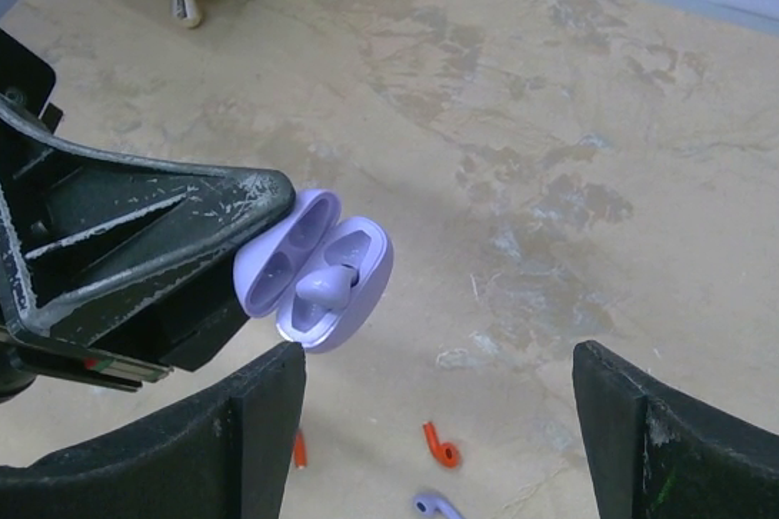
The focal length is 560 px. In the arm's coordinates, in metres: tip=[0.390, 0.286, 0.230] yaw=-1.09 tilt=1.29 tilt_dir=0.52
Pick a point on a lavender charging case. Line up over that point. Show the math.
Lavender charging case: at (316, 272)
Where the gripper would land: (484, 450)
Gap right in the image ≈ -0.041 m
Gap up in the image ≈ 0.032 m
Image right, in the arm's axes = (cos(yaw), sin(yaw)) = (cos(-1.09), sin(-1.09)) = (0.462, -0.887)
Image up, in the arm's axes = (-sin(yaw), cos(yaw)) = (0.887, 0.462)
Move = gap right · image right + gap up · image up = -0.041 · (0.462, -0.887) + 0.032 · (0.887, 0.462) = (0.009, 0.051) m
Goal = tip + move = (0.390, 0.286) + (0.009, 0.051) = (0.399, 0.337) m
Length of the move = √(0.009² + 0.051²) = 0.052 m
Lined up before moving (within 0.02 m)? 0.052 ≥ 0.02, so no
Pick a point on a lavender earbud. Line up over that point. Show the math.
Lavender earbud: at (428, 503)
Where the gripper would land: (484, 450)
Gap right in the image ≈ -0.033 m
Gap up in the image ≈ -0.031 m
Image right, in the arm's axes = (cos(yaw), sin(yaw)) = (cos(-1.09), sin(-1.09)) = (0.462, -0.887)
Image up, in the arm's axes = (-sin(yaw), cos(yaw)) = (0.887, 0.462)
Move = gap right · image right + gap up · image up = -0.033 · (0.462, -0.887) + (-0.031) · (0.887, 0.462) = (-0.043, 0.015) m
Goal = tip + move = (0.390, 0.286) + (-0.043, 0.015) = (0.347, 0.301) m
Length of the move = √((-0.043)² + 0.015²) = 0.046 m
Lined up before moving (within 0.02 m)? 0.046 ≥ 0.02, so no
